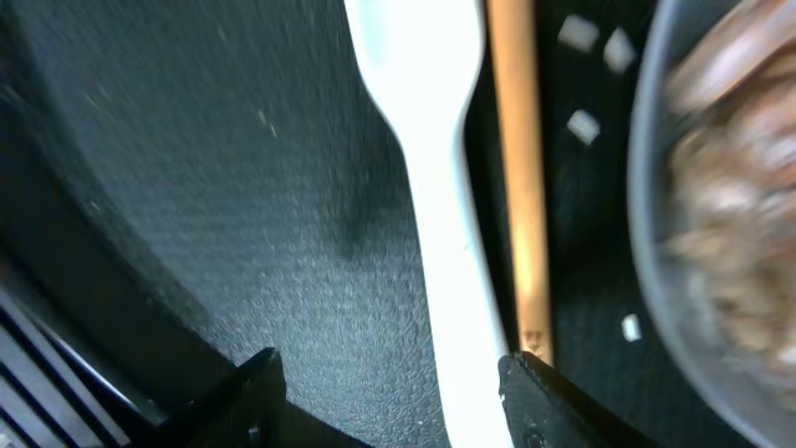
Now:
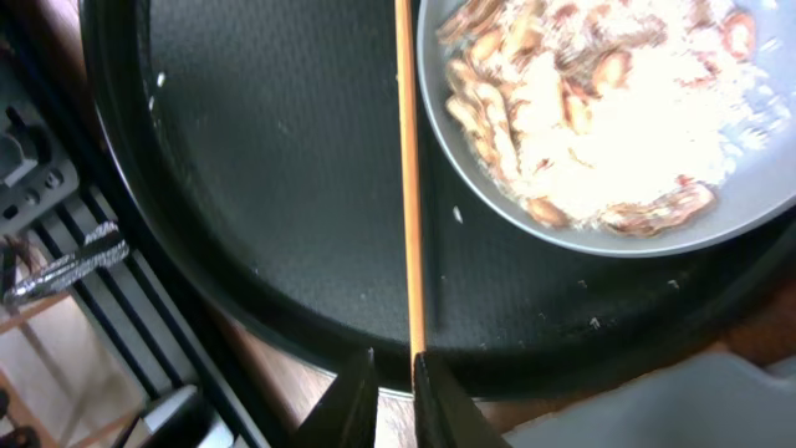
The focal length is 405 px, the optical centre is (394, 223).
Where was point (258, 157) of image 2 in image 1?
[215, 107]
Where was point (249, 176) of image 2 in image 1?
[196, 142]
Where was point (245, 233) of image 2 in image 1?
[187, 247]
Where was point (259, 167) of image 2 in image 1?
[217, 129]
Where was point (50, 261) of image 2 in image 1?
out of view
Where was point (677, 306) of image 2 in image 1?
out of view
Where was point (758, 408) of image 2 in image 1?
out of view
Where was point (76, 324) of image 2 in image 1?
out of view
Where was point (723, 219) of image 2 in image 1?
out of view
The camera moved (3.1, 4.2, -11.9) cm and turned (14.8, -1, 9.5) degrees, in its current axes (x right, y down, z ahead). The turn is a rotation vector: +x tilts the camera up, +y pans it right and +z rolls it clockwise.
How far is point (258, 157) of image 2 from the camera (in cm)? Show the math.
In image 1: (215, 107)
Lens distortion: small
With the camera's turn undone = (215, 107) rotated by (-14.8, 1, -9.5) degrees = (221, 244)
Disparity in y = 244 − 157 = 87 px
Pixels from centre = 244 − 223 = 21 px
Depth = (focal length × move down − pixels from centre × move ahead) / disparity = (405 × 4.2 − 21 × (-11.9)) / 87 = (1701 − (-249.9)) / 87 = 1950.9 / 87 = 22.4 cm
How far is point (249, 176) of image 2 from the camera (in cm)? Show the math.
In image 1: (196, 142)
Lens distortion: small
With the camera's turn undone = (196, 142) rotated by (-14.8, 1, -9.5) degrees = (204, 280)
Disparity in y = 280 − 176 = 104 px
Pixels from centre = 280 − 223 = 57 px
Depth = (focal length × move down − pixels from centre × move ahead) / disparity = (405 × 4.2 − 57 × (-11.9)) / 104 = (1701 − (-678.3)) / 104 = 2379.3 / 104 = 22.9 cm
